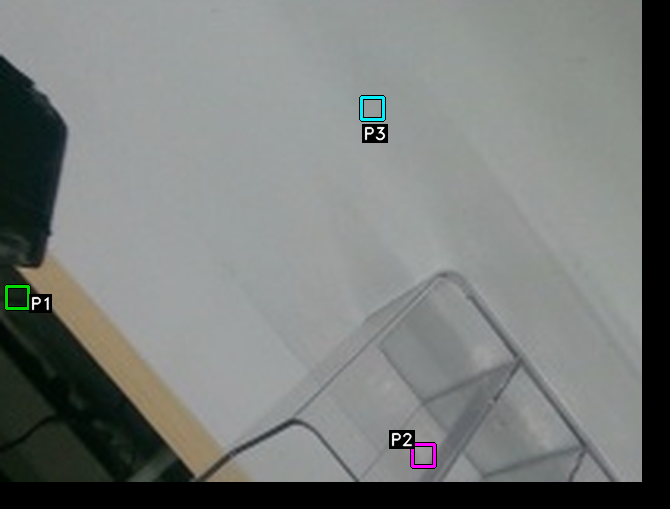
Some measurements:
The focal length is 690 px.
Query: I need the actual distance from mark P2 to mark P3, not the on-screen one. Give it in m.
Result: roughly 0.112 meters
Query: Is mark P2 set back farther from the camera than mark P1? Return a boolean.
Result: False
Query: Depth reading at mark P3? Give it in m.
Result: Estimated at 0.230 meters.
